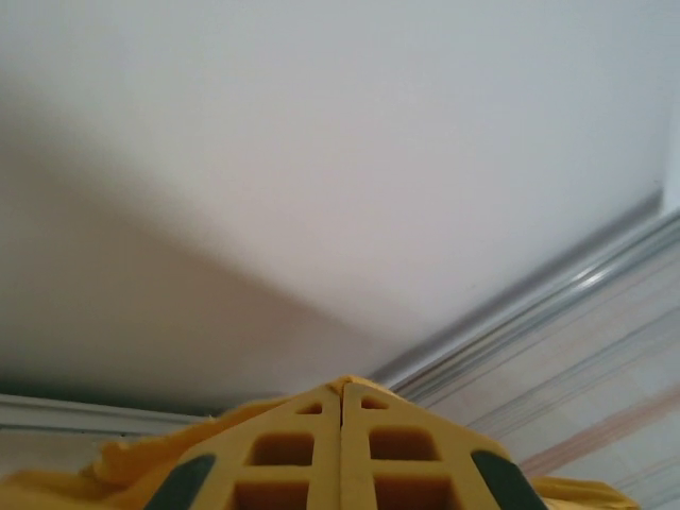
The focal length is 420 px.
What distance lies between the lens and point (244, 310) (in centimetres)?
66.6

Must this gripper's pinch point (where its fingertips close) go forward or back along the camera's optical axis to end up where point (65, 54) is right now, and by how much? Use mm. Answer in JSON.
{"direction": "forward", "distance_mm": 240}

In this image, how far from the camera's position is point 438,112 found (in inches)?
19.65

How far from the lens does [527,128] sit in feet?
1.875

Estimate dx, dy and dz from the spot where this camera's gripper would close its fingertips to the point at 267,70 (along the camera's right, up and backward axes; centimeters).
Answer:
(-6.7, 20.9, -30.3)

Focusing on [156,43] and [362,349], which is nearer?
[156,43]

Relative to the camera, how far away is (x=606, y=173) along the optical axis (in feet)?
2.366

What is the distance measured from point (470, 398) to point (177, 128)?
0.792 meters

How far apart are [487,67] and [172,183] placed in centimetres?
38.1

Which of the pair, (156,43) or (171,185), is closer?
(156,43)

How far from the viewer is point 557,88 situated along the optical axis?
536 millimetres

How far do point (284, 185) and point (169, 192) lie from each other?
5.18 inches

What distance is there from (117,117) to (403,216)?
0.395 metres

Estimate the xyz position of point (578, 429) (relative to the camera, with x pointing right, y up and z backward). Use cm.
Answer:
(45.6, -33.3, -76.9)

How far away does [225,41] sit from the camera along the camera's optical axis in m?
0.366

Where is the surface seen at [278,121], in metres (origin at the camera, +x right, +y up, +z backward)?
(-0.060, 0.139, -0.440)

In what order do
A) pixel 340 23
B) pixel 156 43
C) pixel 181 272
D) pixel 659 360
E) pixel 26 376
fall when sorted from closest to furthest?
pixel 156 43 → pixel 340 23 → pixel 181 272 → pixel 26 376 → pixel 659 360

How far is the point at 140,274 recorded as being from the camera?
535 mm

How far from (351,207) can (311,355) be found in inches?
15.52

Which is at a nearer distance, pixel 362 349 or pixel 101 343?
pixel 101 343

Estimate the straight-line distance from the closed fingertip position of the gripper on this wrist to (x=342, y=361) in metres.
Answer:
0.856

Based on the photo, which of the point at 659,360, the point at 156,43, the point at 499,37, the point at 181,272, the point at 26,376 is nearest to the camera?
the point at 156,43

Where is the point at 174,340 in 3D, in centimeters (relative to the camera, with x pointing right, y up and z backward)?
(-25.8, -14.1, -66.1)

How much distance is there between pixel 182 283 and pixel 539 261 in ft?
2.358

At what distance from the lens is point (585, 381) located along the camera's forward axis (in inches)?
31.17

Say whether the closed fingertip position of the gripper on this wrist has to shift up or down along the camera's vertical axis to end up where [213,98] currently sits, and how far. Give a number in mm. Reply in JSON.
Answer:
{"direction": "up", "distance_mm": 183}

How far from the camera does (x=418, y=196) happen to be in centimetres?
60.0
